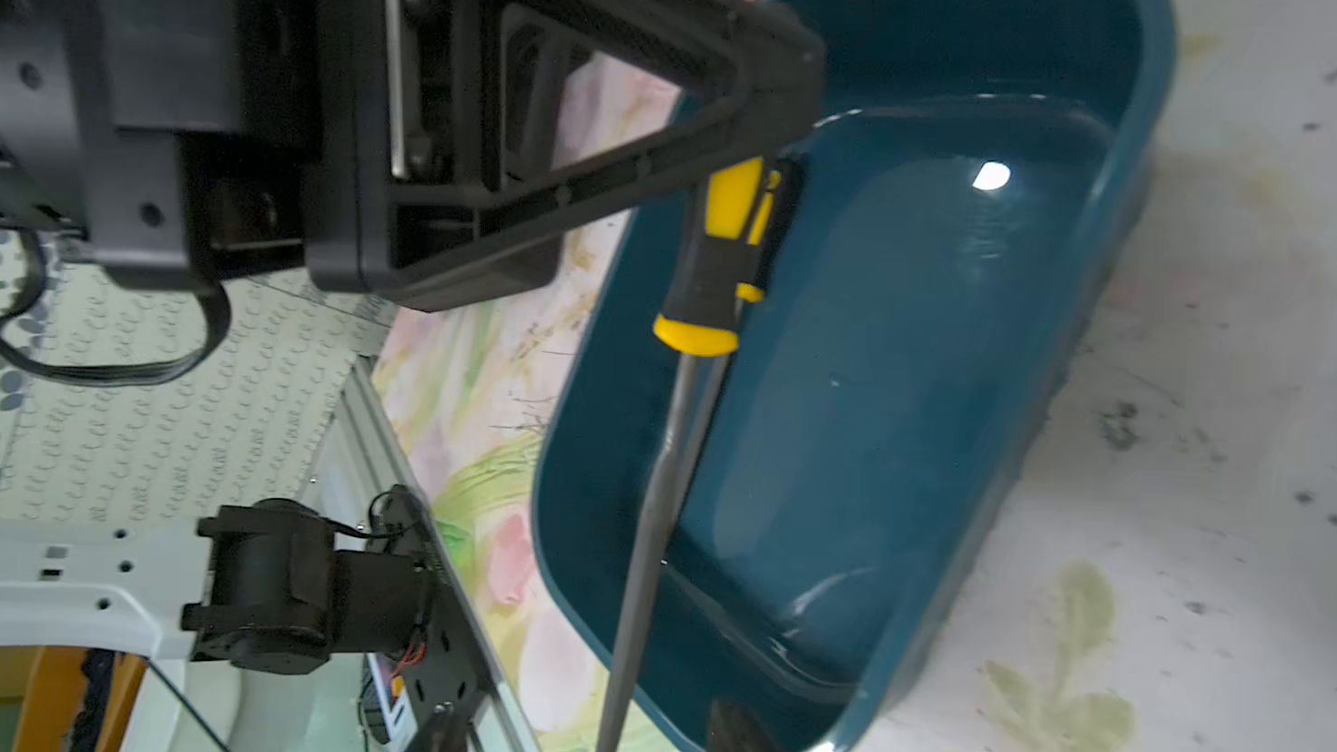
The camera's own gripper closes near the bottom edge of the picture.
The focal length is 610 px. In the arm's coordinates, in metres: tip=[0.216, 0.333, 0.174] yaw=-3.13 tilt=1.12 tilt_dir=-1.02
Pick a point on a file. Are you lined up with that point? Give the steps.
File: at (696, 273)
Going straight down, the gripper lands at: (857, 721)
Gap right in the picture ~ 0.019 m (as if seen from straight overhead; perspective puts the point's pixel left of the landing spot)
Gap up in the picture ~ 0.077 m
Picture right, in the arm's axes = (cos(yaw), sin(yaw)) = (cos(-3.13), sin(-3.13)) = (-1.000, -0.012)
Picture up, in the arm's axes = (-sin(yaw), cos(yaw)) = (0.012, -1.000)
Move = gap right * picture right + gap up * picture up = 0.019 * (-1.000, -0.012) + 0.077 * (0.012, -1.000) = (-0.018, -0.077) m
Target = tip + move = (0.216, 0.333) + (-0.018, -0.077) = (0.198, 0.256) m
Length of the move = sqrt((-0.018)**2 + (-0.077)**2) = 0.079 m
Lined up (within 0.02 m)? 0.079 >= 0.02, so no
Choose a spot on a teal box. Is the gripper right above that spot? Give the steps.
Teal box: at (946, 349)
Going straight down, the gripper lands at: (857, 721)
Gap right in the picture ~ 0.026 m
Gap up in the picture ~ 0.112 m
Picture right, in the arm's axes = (cos(yaw), sin(yaw)) = (cos(-3.13), sin(-3.13)) = (-1.000, -0.012)
Picture up, in the arm's axes = (-sin(yaw), cos(yaw)) = (0.012, -1.000)
Move = gap right * picture right + gap up * picture up = 0.026 * (-1.000, -0.012) + 0.112 * (0.012, -1.000) = (-0.025, -0.112) m
Target = tip + move = (0.216, 0.333) + (-0.025, -0.112) = (0.191, 0.221) m
Length of the move = sqrt((-0.025)**2 + (-0.112)**2) = 0.115 m
Lined up (within 0.02 m)? 0.115 >= 0.02, so no
